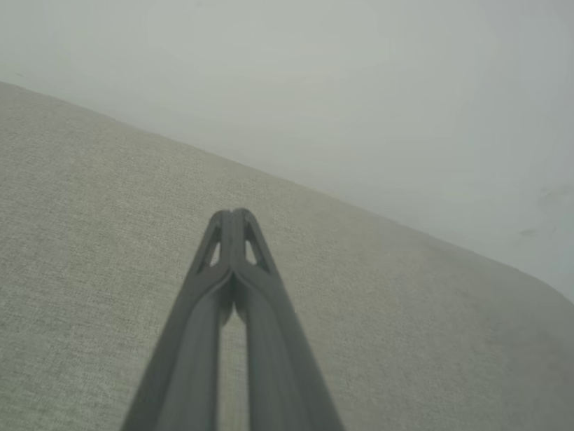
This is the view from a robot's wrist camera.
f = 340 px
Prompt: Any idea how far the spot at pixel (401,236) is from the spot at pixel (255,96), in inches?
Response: 13.5 inches

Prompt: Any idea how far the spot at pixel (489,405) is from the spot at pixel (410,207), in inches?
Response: 20.2 inches

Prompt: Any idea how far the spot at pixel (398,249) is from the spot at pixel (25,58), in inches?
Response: 27.0 inches

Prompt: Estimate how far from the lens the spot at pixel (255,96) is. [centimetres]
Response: 61.1 centimetres

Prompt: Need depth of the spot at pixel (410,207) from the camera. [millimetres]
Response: 780 millimetres

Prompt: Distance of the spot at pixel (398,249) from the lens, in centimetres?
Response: 46.2 centimetres

